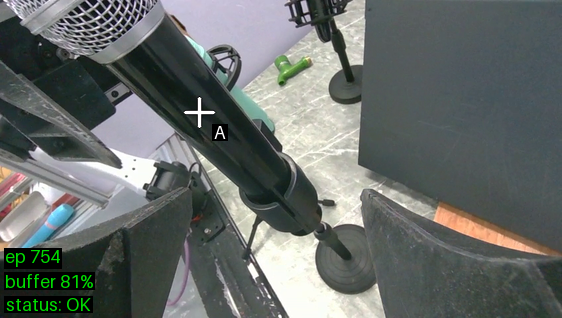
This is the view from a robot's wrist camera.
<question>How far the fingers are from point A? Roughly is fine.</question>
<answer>Around 6 cm to point A.</answer>
